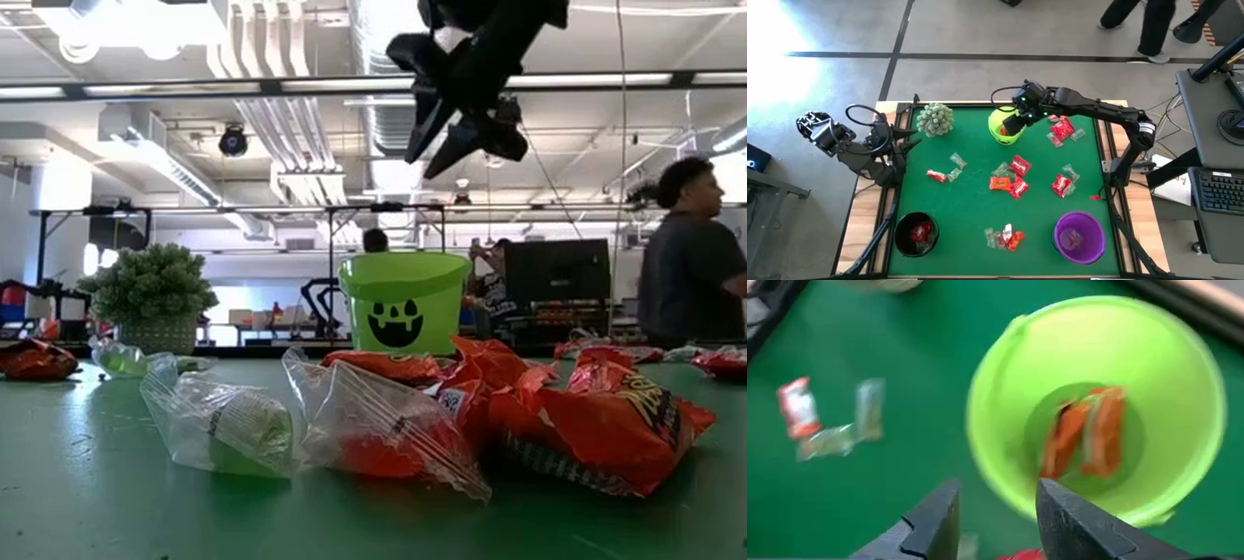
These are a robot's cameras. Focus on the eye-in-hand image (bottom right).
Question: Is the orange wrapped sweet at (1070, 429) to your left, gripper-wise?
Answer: no

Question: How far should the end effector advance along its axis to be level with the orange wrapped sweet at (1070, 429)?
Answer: 6.5 inches

